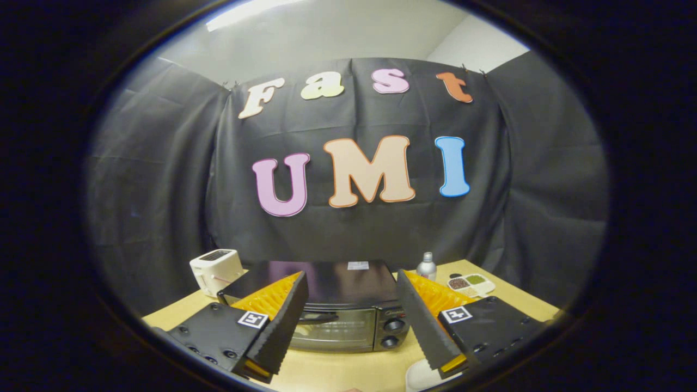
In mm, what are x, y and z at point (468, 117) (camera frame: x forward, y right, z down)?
(670, 590, -503)

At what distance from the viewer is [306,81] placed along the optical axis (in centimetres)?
72.8

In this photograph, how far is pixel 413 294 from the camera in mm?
98

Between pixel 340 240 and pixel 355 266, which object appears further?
pixel 340 240

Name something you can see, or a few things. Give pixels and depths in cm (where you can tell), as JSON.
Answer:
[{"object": "small silver bottle", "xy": [426, 267], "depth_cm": 43.3}, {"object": "wooden tabletop", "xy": [337, 373]}, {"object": "white divided dish", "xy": [471, 284], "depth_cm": 45.5}, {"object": "cloth wall", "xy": [163, 218]}, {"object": "white pop-up toaster", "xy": [216, 270], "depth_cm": 41.5}, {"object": "toaster oven", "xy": [326, 305], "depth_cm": 22.9}]

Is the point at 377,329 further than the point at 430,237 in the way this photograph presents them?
No

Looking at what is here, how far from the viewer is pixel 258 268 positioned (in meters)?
0.368

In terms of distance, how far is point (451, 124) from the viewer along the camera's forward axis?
67.9cm

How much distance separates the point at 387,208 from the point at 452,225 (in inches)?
12.31

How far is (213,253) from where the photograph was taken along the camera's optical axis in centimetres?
52.1

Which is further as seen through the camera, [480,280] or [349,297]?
[480,280]

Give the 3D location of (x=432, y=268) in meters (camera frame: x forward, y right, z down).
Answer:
(0.430, 0.219, 0.206)

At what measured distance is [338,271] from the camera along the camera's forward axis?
363mm

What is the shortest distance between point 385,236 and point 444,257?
1.012 feet

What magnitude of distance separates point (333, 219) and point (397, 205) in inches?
10.52

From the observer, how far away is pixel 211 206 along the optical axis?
2.465 feet

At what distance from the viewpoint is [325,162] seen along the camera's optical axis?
712 mm

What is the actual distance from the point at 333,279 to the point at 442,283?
462 millimetres
